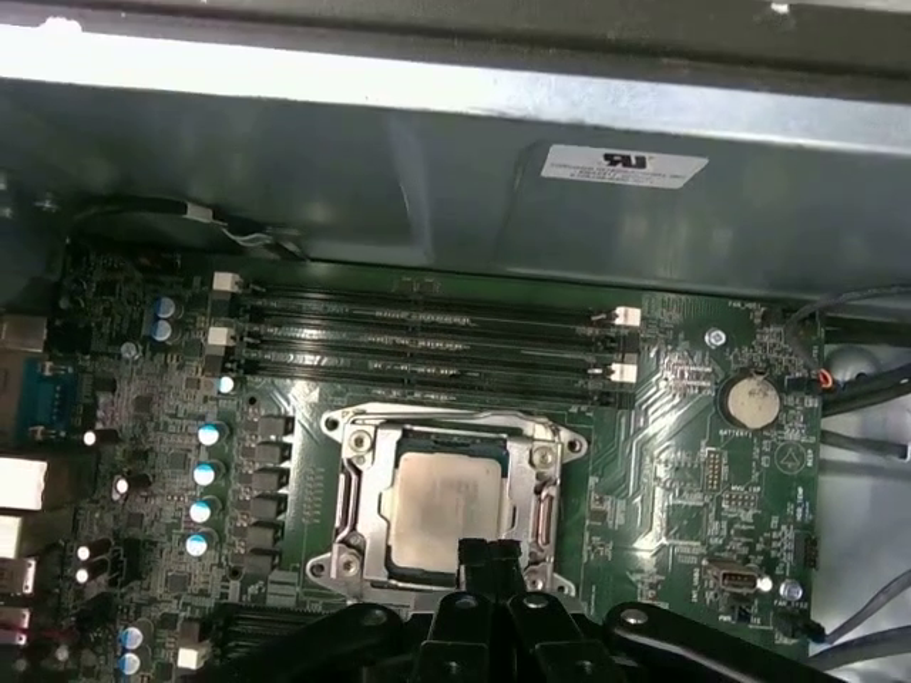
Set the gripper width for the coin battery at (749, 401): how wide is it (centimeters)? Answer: About 2.3 centimeters across.
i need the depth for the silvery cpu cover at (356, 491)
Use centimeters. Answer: The camera is 21.3 centimeters from the silvery cpu cover at (356, 491).
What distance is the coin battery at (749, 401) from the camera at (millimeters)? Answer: Roughly 213 millimeters.
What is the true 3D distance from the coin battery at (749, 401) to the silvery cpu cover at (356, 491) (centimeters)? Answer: About 15.3 centimeters.
